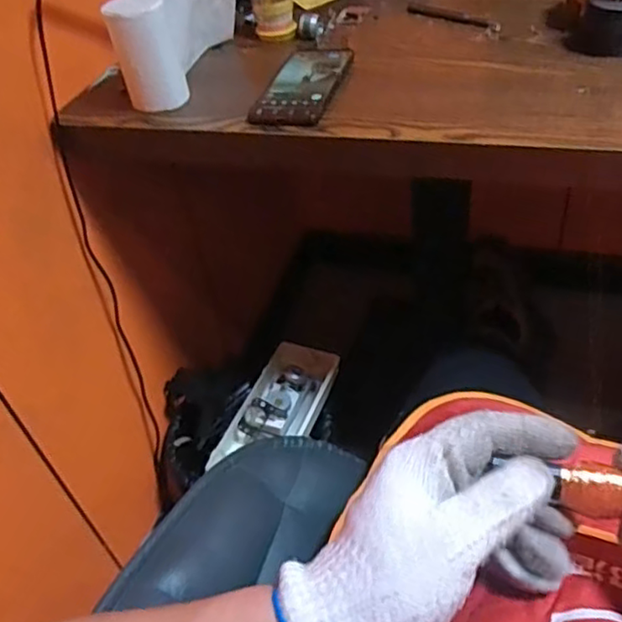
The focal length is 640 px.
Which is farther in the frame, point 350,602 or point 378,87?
point 378,87

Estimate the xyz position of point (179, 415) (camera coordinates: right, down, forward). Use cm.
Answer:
(-20.7, 16.3, 100.8)

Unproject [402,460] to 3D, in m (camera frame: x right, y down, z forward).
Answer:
(0.046, 0.075, 0.320)

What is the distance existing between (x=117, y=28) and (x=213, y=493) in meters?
0.431

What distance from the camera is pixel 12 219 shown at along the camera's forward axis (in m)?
0.642

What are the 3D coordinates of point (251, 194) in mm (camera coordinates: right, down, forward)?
(-110, -215, 1165)

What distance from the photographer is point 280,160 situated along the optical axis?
4.010 feet

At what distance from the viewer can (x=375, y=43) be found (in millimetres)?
712

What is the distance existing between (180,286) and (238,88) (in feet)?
1.445

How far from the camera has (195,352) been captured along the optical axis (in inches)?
44.65

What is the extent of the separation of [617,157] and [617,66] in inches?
23.69

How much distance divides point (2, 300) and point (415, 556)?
0.544 m

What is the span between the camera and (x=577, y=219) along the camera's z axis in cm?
126.8

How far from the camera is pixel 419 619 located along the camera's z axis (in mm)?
283

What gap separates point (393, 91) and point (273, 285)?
74.6 centimetres

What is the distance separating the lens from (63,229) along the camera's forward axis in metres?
0.709

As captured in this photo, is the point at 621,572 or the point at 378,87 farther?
the point at 378,87

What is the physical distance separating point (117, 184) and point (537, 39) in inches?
21.42

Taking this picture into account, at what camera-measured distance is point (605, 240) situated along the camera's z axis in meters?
1.248

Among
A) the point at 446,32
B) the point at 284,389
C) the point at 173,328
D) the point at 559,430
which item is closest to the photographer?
the point at 559,430

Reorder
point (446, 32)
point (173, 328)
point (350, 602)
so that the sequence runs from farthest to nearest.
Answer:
point (173, 328) > point (446, 32) > point (350, 602)

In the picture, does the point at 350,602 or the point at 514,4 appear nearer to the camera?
the point at 350,602

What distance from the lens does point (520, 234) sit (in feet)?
4.399
